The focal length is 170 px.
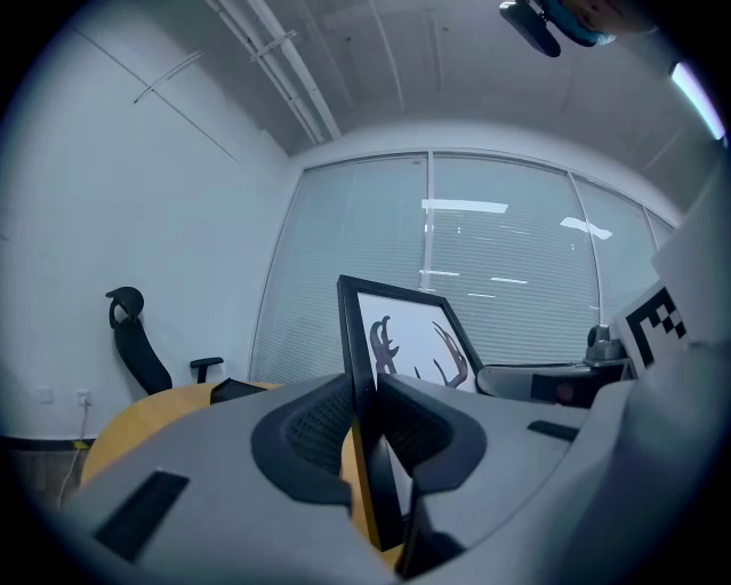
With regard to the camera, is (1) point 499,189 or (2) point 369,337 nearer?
(2) point 369,337

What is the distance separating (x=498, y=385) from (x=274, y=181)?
2.021 metres

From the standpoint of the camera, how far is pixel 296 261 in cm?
123.4

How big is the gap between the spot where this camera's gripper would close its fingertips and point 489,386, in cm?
11.5

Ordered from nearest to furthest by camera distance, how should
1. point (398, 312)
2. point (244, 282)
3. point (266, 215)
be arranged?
point (398, 312)
point (244, 282)
point (266, 215)

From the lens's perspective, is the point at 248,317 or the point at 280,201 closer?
the point at 248,317

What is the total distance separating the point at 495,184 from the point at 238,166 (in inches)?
77.88

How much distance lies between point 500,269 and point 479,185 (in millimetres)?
615

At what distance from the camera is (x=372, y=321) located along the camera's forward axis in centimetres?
14.0

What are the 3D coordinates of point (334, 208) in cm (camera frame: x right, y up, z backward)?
(-24.3, 62.9, -124.2)

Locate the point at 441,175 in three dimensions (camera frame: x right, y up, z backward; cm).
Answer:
(54.3, 82.6, -104.9)

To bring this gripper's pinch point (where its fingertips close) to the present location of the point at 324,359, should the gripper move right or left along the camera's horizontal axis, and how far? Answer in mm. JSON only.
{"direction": "left", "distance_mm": 260}

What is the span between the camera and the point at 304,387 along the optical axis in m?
0.081

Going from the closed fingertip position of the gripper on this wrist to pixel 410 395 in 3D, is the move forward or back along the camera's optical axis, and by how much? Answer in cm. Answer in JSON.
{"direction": "back", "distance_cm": 3.3}

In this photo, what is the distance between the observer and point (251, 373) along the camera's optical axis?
1159 mm

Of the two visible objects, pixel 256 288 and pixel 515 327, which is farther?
pixel 256 288

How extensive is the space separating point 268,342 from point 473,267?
1447 mm

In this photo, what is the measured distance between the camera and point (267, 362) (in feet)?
3.707

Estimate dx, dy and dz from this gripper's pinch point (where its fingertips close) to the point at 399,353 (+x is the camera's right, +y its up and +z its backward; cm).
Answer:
(1.9, 0.3, -2.1)

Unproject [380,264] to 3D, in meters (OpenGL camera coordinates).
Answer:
(0.092, 0.157, -1.040)

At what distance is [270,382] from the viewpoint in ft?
3.592

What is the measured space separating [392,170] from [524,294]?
4.055 feet

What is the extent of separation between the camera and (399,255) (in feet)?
3.342

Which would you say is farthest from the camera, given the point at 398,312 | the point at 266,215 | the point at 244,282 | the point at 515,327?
the point at 266,215

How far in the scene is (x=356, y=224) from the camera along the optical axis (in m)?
1.152

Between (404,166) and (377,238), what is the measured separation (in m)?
0.670

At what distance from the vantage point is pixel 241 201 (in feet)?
3.793
